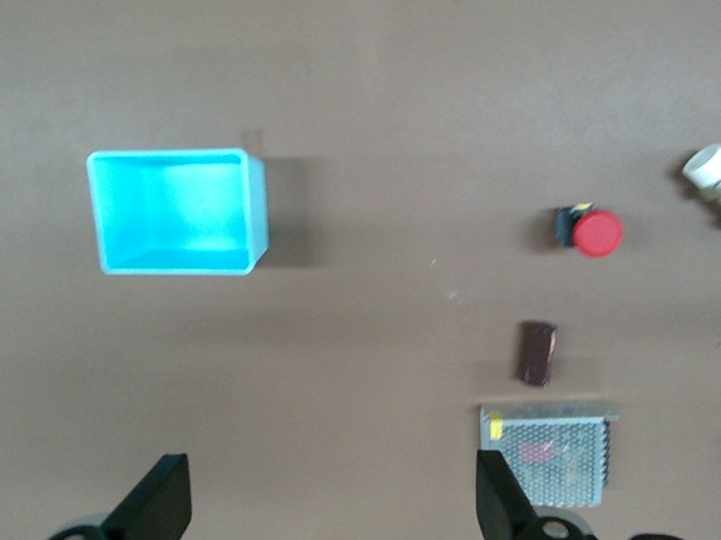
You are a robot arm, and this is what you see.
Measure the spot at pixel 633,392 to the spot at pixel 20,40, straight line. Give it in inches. 28.1 inches or so.
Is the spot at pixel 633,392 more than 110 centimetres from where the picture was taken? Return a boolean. False
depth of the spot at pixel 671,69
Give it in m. Its depth is about 0.431 metres.
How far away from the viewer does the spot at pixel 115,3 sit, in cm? Approximately 46.8 centimetres.
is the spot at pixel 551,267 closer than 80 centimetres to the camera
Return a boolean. True
